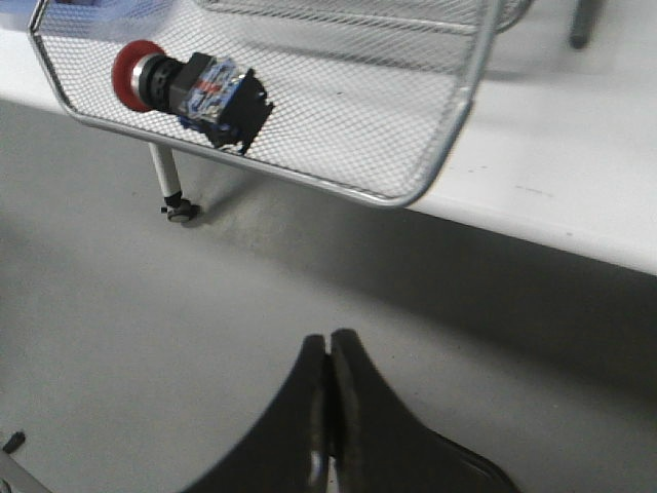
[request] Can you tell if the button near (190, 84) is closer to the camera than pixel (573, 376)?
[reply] yes
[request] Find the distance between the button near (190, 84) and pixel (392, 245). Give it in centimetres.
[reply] 90 centimetres
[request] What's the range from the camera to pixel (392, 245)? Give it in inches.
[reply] 44 inches
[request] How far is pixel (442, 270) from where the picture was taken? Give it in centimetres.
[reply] 105 centimetres
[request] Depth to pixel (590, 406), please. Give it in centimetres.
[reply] 89 centimetres
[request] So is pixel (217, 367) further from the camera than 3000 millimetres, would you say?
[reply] no
